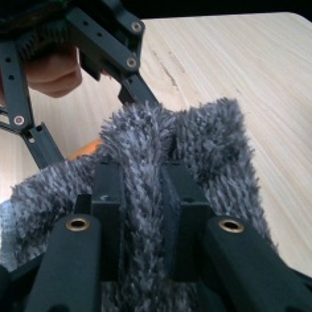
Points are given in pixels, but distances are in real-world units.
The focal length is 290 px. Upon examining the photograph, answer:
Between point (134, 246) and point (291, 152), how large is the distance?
0.999ft

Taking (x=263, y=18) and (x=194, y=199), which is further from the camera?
(x=263, y=18)

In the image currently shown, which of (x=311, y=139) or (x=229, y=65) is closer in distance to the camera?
(x=311, y=139)

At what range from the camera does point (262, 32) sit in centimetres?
54.7

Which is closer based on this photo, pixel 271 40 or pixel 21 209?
pixel 21 209

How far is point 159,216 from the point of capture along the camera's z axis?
85 mm

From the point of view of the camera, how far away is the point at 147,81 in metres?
0.394

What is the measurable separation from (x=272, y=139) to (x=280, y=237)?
126 mm

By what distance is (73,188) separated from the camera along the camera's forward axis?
0.087 meters

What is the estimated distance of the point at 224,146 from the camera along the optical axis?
0.097 meters

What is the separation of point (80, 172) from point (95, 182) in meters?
0.013

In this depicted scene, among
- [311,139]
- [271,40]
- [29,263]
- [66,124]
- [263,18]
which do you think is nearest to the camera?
[29,263]

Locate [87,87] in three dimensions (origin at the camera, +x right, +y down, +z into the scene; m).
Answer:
(-0.089, -0.089, 0.365)

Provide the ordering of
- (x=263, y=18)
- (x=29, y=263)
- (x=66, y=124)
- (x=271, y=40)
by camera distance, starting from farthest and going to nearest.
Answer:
1. (x=263, y=18)
2. (x=271, y=40)
3. (x=66, y=124)
4. (x=29, y=263)

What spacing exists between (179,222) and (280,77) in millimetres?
432

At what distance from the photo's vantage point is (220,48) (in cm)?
48.4

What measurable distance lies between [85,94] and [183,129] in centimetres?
28.8

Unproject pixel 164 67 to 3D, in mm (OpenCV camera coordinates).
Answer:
(11, -127, 422)

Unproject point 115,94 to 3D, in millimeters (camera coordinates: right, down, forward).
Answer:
(-52, -79, 366)

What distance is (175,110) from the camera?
362 mm

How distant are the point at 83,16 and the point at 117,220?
128mm

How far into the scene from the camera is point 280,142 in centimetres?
35.3

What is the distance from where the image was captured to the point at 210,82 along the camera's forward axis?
41.4 centimetres
